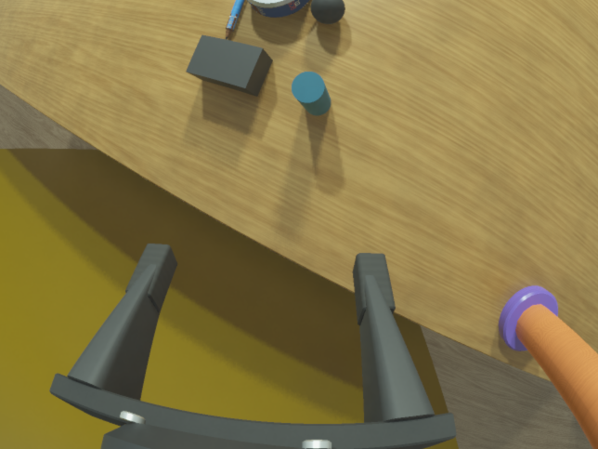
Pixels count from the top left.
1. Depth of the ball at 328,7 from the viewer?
It's roughly 26.5cm from the lens.
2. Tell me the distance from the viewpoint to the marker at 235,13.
Somewhere near 31.0cm.
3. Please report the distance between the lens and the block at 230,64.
Around 29.4cm.
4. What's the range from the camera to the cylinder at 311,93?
Roughly 25.9cm.
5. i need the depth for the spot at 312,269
That's 35.7cm.
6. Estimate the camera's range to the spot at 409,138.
Roughly 30.9cm from the viewpoint.
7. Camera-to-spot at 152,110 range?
Depth: 36.5cm.
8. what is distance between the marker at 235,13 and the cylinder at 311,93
Estimated: 18.0cm.
